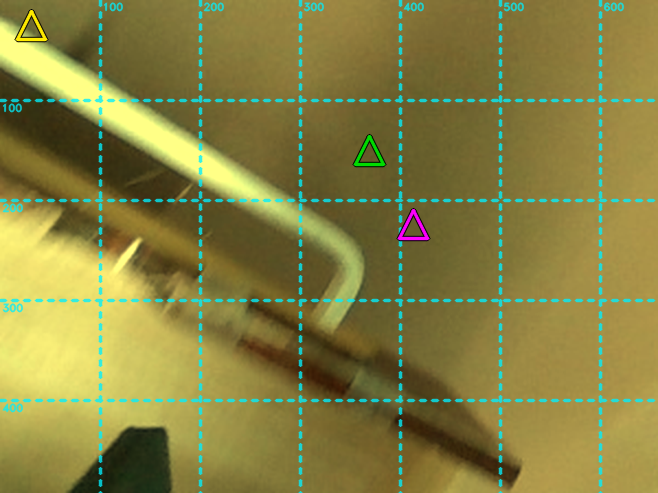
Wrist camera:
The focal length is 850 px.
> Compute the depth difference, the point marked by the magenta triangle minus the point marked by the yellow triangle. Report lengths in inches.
My estimate is 2.6 inches.
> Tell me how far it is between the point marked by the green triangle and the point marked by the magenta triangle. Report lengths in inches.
I'd say 2.0 inches.
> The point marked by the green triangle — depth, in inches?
About 18.3 inches from the camera.
